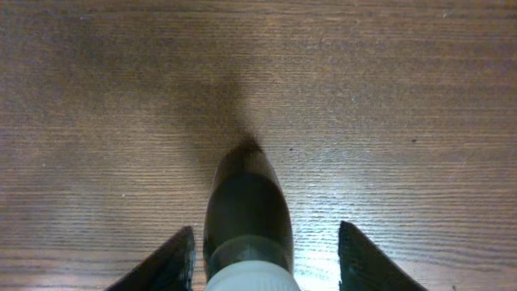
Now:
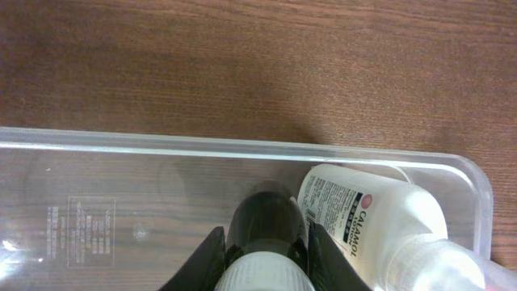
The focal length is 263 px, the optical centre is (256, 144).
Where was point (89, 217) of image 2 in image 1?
out of view
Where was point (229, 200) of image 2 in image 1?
out of view
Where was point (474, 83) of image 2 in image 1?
[108, 82]
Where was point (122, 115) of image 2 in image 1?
out of view
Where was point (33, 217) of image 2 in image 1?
out of view
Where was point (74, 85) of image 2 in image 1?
out of view
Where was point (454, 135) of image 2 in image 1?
[88, 157]
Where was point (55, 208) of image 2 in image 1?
out of view
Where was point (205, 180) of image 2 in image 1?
out of view
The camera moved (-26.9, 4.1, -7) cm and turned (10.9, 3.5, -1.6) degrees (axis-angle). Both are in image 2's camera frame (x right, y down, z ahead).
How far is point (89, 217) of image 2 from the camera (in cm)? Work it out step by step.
Same point in image 1: out of view, so can't triangulate
Depth ≈ 17.9 cm
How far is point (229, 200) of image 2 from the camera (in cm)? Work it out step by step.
Same point in image 1: out of view, so can't triangulate
Depth ≈ 19.1 cm
